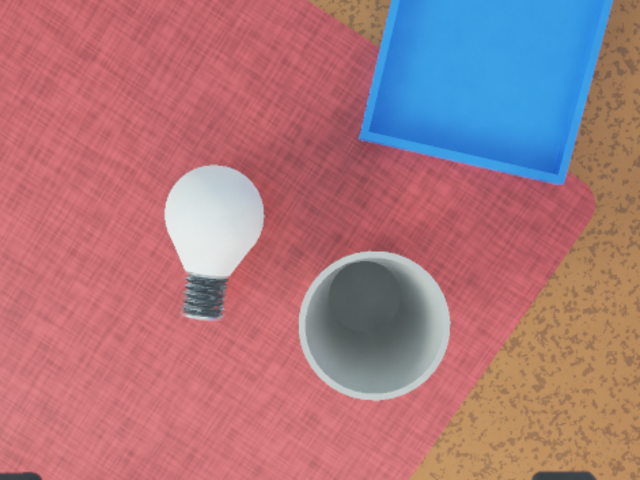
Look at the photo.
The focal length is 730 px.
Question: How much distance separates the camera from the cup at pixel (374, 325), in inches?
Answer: 17.3 inches

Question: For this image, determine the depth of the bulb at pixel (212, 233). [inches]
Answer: 15.3 inches

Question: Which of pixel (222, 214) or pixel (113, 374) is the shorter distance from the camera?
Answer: Pixel (222, 214)

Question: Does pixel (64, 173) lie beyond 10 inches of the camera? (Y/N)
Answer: Y

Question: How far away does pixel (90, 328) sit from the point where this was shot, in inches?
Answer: 17.6 inches

